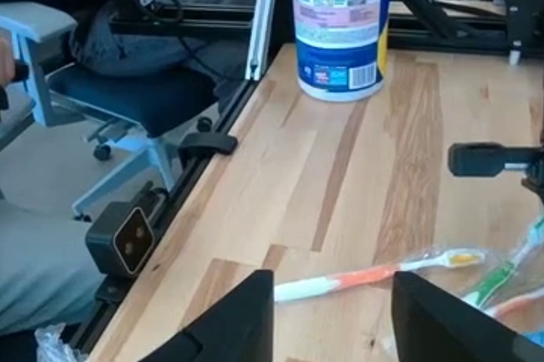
the toothbrush at [456, 258] horizontal offset from tool tip (cm) = 12.8 to the right
the toothbrush at [456, 258] offset from the fingertips along pointing direction (cm) = 26.5
